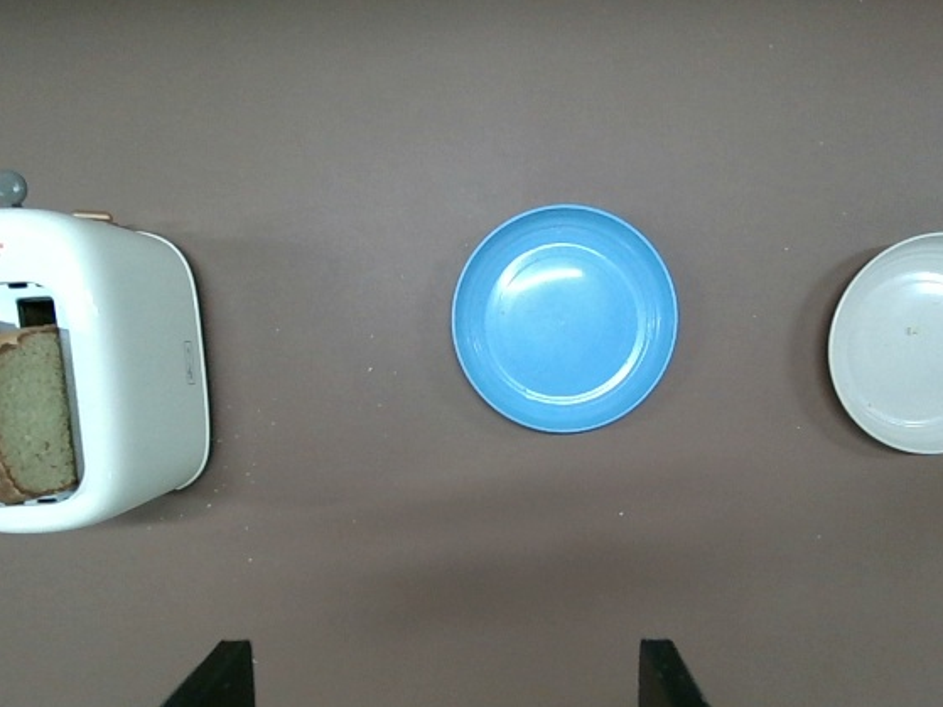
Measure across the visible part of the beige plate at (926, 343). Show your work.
Actual span: about 19.7 cm
Edges: (925, 235), (925, 454)
Span in the image = 454 - 235 = 219 px
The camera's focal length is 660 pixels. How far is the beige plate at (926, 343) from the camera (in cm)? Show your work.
Distance from the camera = focal length * actual span / span in the image = 660 * 19.7 / 219 = 59.4 cm
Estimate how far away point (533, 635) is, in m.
0.630
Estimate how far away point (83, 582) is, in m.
0.619
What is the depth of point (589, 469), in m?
0.613
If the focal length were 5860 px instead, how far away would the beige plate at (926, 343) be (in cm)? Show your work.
Distance from the camera = focal length * actual span / span in the image = 5860 * 19.7 / 219 = 527.1 cm
